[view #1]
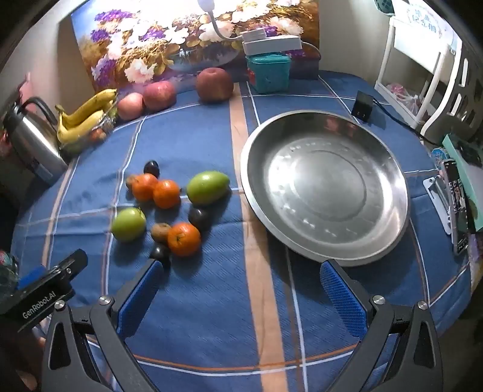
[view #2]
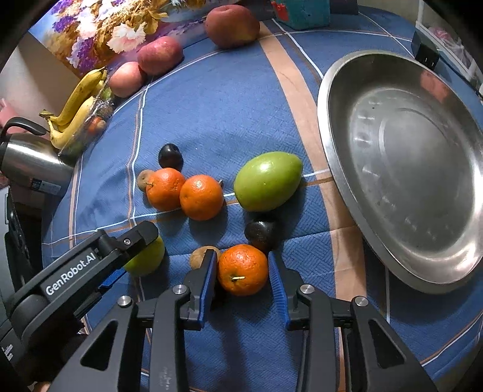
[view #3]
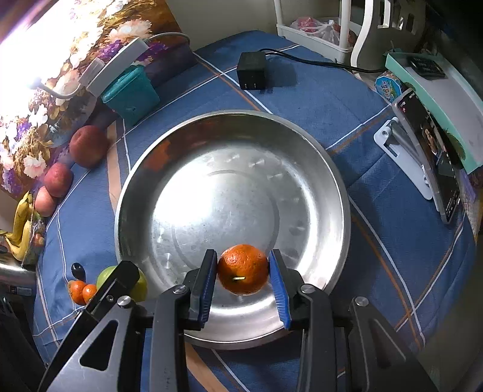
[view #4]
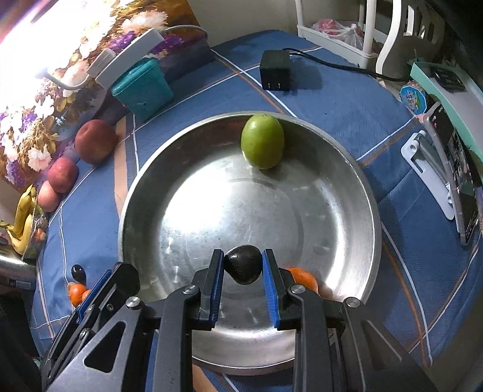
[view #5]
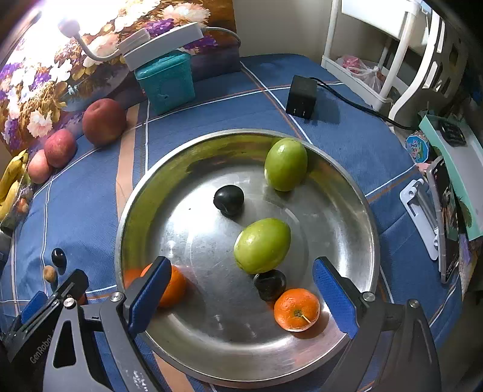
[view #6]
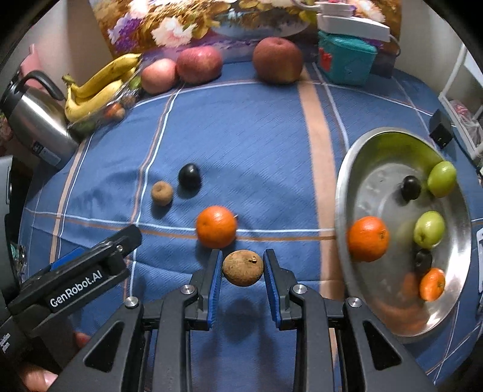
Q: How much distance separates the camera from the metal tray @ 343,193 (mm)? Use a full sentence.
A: The z-distance from the camera to the metal tray @ 343,193 is 135 millimetres.
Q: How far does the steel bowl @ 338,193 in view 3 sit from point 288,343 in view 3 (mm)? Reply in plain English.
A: Straight-line distance, point 288,343 in view 3 to the steel bowl @ 338,193 in view 3: 149 millimetres.
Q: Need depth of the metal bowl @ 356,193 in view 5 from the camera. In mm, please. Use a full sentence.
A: The metal bowl @ 356,193 in view 5 lies at roughly 147 millimetres from the camera.
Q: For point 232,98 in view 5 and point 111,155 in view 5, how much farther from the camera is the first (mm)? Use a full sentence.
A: The offset in depth of point 232,98 in view 5 relative to point 111,155 in view 5 is 34 millimetres.
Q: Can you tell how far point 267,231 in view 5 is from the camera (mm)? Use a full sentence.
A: The camera's distance to point 267,231 in view 5 comes out to 136 millimetres.
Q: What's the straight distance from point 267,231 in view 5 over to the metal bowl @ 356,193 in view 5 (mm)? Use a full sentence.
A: The metal bowl @ 356,193 in view 5 lies at a distance from point 267,231 in view 5 of about 94 millimetres.
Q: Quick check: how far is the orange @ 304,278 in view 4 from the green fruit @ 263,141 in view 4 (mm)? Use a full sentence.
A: Taking depth into account, the orange @ 304,278 in view 4 and the green fruit @ 263,141 in view 4 are 112 millimetres apart.
